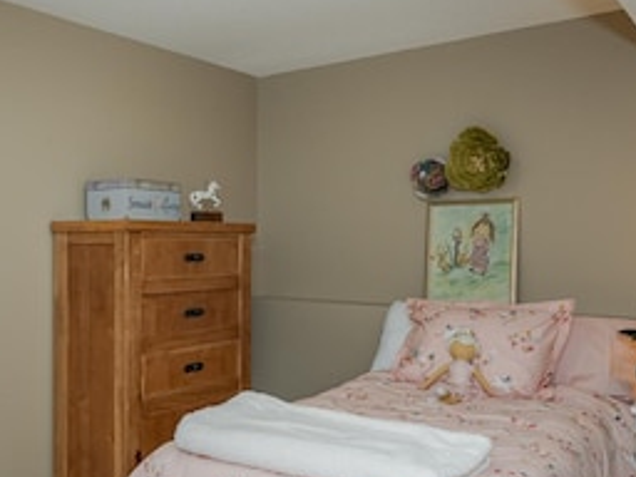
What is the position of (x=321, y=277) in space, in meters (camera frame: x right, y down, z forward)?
(0.00, 0.23, 4.52)

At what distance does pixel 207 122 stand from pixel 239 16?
0.96 m

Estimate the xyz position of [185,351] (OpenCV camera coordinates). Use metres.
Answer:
(-0.65, 0.55, 3.51)

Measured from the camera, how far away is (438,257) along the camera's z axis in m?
4.11

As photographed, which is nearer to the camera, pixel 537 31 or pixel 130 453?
pixel 130 453

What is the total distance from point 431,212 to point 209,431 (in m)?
2.24

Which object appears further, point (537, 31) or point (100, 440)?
point (537, 31)

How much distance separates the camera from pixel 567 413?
9.79ft

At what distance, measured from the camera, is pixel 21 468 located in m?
3.18

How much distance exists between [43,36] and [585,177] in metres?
2.68

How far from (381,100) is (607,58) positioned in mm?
1126

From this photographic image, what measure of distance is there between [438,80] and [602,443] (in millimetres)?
2080

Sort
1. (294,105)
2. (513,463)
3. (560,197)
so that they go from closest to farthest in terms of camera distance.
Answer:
(513,463) → (560,197) → (294,105)

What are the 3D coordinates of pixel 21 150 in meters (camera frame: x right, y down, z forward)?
(-1.36, -0.41, 3.17)

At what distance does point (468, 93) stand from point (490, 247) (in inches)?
32.3

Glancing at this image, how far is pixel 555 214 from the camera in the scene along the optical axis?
12.9ft

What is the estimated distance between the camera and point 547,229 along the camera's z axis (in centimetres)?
393

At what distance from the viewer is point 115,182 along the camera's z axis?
3393mm

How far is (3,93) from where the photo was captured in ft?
10.1

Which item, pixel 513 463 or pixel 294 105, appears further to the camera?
pixel 294 105

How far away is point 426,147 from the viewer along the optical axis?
4199 millimetres

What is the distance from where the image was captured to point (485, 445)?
2.23 metres

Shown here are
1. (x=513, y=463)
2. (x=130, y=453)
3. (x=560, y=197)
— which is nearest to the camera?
(x=513, y=463)
